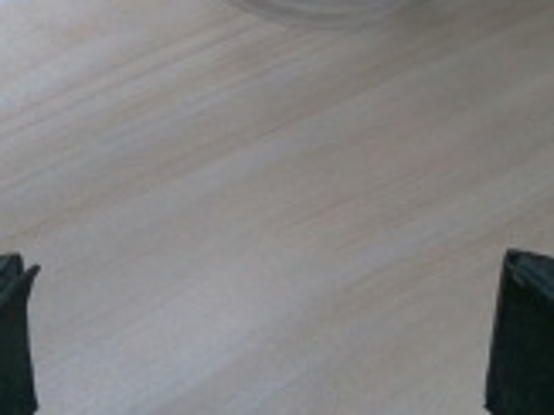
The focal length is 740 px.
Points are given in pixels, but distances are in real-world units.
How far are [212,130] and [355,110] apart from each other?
4.0cm

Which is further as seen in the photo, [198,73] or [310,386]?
[198,73]

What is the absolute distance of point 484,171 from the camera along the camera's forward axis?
0.195 meters

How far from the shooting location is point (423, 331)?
0.161 m

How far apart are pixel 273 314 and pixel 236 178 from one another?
1.42 inches

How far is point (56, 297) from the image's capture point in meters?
0.144

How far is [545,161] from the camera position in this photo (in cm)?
20.3

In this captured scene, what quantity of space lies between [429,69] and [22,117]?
0.369ft

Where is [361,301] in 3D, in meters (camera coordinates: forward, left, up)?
(0.162, -0.018, -0.020)

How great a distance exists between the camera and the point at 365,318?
160mm

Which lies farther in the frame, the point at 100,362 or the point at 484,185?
the point at 484,185

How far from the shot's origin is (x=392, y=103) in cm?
20.2

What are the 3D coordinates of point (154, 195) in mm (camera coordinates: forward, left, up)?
(166, 28, 3)

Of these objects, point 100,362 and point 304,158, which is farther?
point 304,158

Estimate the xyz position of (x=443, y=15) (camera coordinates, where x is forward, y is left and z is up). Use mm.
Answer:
(231, -49, 57)

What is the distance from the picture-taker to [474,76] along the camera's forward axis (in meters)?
0.217

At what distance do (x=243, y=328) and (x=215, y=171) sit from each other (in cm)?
4.1

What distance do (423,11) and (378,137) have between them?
2.25 inches

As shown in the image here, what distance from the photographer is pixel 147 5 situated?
20.4 cm

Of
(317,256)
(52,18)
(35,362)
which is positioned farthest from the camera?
(52,18)

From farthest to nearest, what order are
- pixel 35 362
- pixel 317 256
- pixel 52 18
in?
pixel 52 18 > pixel 317 256 > pixel 35 362

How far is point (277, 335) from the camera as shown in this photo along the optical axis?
0.152 m

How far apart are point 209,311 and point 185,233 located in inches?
0.78
